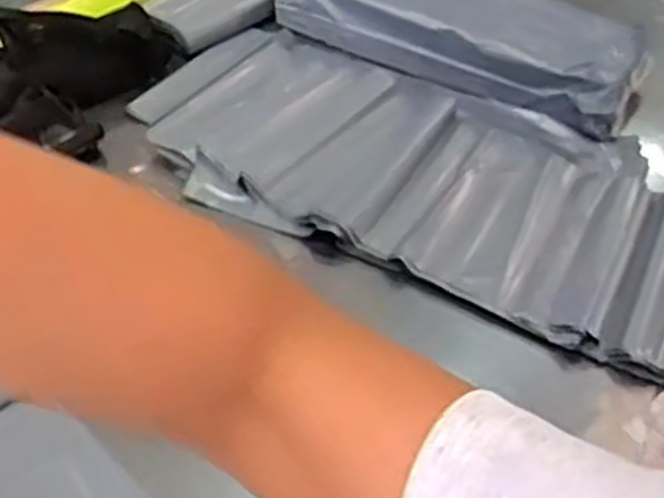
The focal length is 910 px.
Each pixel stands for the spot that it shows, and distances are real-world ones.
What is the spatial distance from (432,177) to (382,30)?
1.348 feet

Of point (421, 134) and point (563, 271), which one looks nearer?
point (563, 271)

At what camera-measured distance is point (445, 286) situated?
120.3cm

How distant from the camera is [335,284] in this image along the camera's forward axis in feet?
4.059

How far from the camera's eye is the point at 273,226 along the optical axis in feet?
4.100

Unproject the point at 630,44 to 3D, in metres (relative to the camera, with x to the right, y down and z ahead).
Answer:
(0.485, -0.332, 1.473)

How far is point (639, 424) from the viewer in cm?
108.0

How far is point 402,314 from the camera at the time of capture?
1.227 meters

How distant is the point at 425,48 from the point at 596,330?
25.30 inches

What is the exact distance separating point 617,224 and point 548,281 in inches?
5.74

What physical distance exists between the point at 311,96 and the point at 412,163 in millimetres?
197

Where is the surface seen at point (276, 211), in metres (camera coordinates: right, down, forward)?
(-0.079, -0.053, 1.301)

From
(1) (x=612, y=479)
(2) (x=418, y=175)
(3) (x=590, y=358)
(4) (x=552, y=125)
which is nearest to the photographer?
(1) (x=612, y=479)

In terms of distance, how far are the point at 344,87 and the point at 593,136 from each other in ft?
1.362

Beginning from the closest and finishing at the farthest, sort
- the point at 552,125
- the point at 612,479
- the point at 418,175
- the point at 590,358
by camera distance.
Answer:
the point at 612,479 → the point at 590,358 → the point at 418,175 → the point at 552,125

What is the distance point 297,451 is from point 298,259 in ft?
3.158

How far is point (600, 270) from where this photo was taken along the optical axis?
4.008ft

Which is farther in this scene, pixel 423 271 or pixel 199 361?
pixel 423 271

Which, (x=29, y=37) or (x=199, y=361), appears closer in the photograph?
(x=199, y=361)

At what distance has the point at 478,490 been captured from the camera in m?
0.255

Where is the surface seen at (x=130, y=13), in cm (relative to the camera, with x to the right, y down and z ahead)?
(-34.1, -39.8, 153.3)

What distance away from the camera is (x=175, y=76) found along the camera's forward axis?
59.57 inches

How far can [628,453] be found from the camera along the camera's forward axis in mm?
1070
